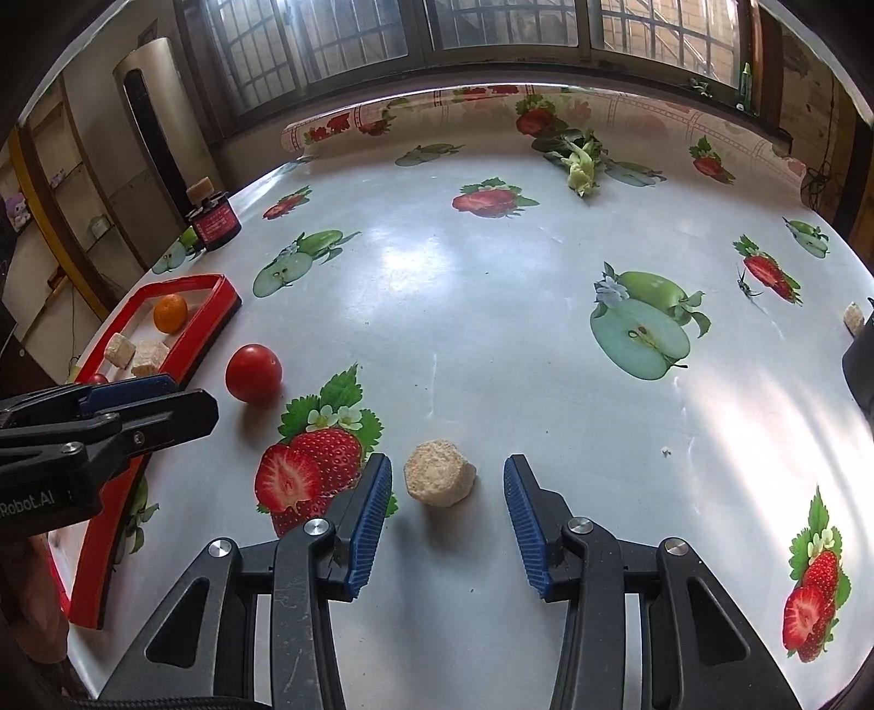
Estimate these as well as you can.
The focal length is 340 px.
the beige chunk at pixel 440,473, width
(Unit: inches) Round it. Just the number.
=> 1
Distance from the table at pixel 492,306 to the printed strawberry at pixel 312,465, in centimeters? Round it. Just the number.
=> 13
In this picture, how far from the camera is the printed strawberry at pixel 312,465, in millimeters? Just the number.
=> 144
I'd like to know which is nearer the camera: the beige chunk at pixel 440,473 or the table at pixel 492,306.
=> beige chunk
